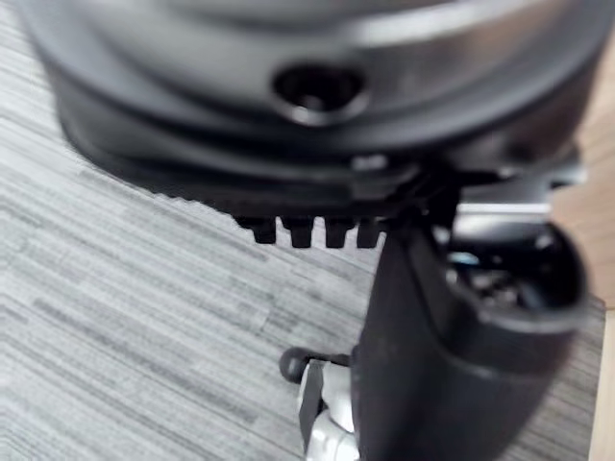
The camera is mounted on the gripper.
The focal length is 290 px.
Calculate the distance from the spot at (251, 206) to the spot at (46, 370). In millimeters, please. About 631mm.
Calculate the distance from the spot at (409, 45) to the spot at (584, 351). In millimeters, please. About 703mm.
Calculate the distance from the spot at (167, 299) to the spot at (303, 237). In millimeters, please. About 484mm.
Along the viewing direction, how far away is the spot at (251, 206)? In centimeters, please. The camera is 6.1cm from the spot at (251, 206).
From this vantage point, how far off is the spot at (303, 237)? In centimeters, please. 11.6cm, roughly.
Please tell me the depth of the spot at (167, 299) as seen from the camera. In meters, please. 0.510m from the camera.
